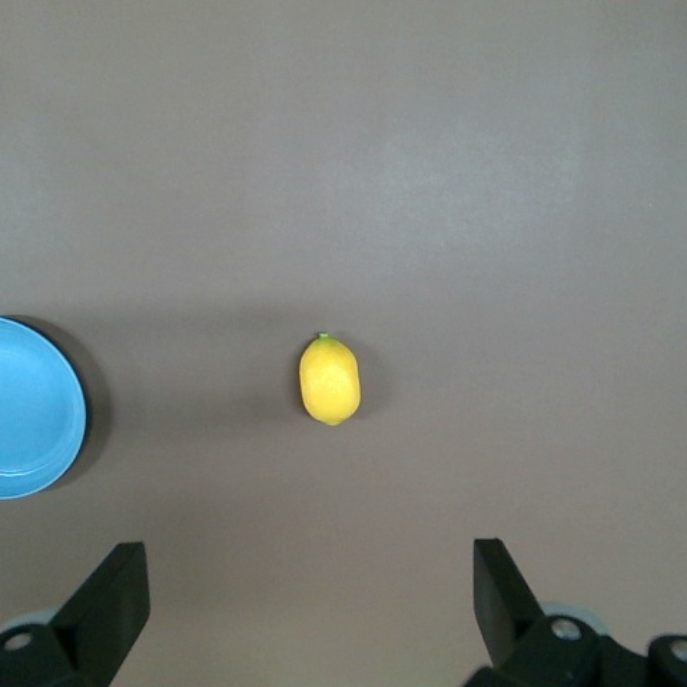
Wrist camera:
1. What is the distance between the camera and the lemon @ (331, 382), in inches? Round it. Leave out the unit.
21
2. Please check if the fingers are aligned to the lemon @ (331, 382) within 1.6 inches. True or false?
true
